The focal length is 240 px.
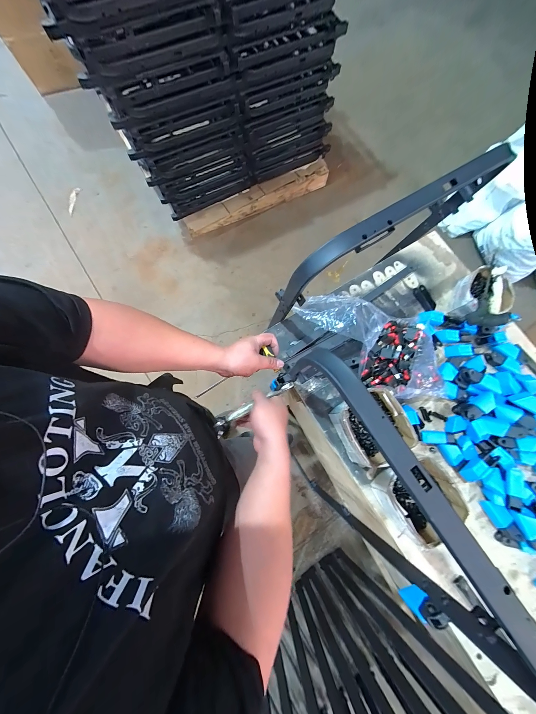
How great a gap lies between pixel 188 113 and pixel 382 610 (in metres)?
2.114

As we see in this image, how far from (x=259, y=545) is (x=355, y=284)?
0.648m

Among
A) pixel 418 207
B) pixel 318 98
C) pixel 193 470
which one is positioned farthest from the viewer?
pixel 318 98

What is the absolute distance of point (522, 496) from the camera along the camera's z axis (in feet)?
1.865

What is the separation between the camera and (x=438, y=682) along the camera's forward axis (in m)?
0.644

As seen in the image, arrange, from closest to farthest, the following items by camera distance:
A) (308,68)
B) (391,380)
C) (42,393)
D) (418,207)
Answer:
(42,393) → (418,207) → (391,380) → (308,68)

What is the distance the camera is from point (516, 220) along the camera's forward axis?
1.492 m

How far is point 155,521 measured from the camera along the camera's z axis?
233 mm

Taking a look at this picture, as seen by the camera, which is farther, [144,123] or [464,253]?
[464,253]

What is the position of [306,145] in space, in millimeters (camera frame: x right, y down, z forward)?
(229, -1247, 1430)

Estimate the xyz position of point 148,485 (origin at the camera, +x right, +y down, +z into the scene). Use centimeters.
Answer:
(-12.5, 13.5, 25.4)

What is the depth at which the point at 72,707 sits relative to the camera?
12.5cm

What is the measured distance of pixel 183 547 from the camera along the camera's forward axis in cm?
22.9

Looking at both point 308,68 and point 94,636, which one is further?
point 308,68

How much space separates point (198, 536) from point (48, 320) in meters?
0.293

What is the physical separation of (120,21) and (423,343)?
1.306m

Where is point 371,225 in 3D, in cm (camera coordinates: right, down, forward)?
(16.1, -20.4, 37.6)

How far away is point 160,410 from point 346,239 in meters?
0.373

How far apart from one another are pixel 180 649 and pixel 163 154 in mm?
1545

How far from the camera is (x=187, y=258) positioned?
1543 millimetres

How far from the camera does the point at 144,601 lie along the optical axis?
0.176 m

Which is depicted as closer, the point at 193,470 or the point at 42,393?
the point at 42,393

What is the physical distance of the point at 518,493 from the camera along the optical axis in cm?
55.8
